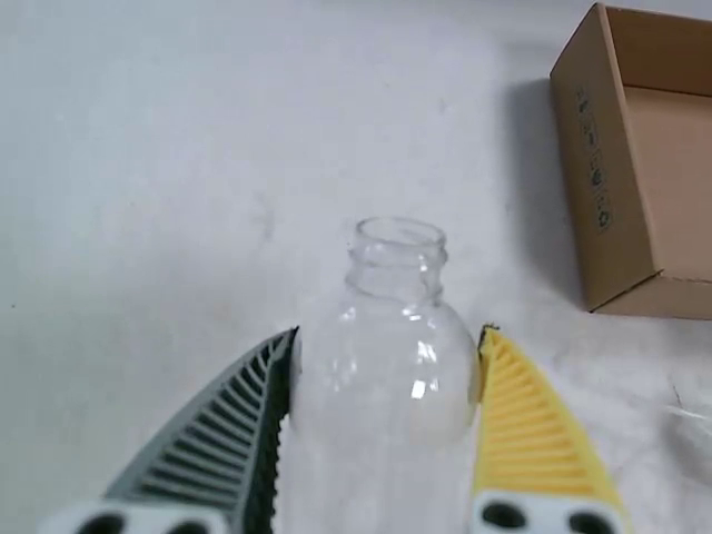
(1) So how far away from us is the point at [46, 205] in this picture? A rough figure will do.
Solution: 24 cm
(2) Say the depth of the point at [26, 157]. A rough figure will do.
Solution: 25 cm
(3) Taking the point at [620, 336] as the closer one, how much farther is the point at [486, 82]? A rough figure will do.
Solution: 7 cm
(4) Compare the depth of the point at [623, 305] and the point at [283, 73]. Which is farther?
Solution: The point at [283, 73]
